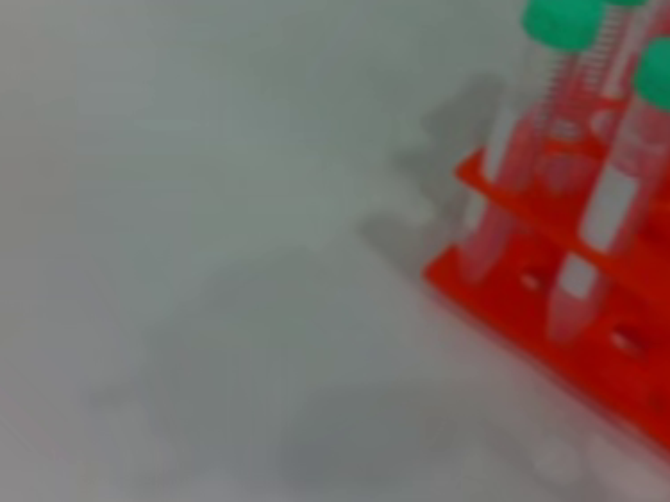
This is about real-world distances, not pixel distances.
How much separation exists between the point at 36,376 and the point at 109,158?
0.095m

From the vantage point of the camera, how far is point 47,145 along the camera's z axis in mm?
382

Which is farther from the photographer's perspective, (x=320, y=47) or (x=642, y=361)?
(x=320, y=47)

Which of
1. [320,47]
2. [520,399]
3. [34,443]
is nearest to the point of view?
[34,443]

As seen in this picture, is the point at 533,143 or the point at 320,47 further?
the point at 320,47

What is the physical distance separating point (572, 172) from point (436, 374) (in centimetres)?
8.1

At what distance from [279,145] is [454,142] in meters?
0.071

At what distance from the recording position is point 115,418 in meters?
0.311

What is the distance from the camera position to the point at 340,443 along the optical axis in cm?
31.8

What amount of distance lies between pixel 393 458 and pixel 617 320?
0.310ft

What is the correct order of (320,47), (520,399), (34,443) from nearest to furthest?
(34,443) < (520,399) < (320,47)

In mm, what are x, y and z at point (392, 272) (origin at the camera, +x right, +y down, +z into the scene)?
(19, 7, 369)

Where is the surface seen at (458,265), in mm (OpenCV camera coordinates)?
(41, 5, 362)

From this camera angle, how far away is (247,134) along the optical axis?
15.94 inches

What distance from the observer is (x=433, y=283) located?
360 millimetres

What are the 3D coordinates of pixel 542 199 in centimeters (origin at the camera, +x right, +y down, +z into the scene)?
(6.3, -1.6, 32.7)

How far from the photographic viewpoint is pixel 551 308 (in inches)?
13.47

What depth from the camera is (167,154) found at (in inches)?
15.36

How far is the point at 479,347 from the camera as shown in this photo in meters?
0.353

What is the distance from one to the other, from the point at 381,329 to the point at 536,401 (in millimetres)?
54

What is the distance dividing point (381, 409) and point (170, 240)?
9.1 centimetres

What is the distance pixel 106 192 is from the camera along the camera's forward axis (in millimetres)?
372

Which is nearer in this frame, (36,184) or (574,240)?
(574,240)
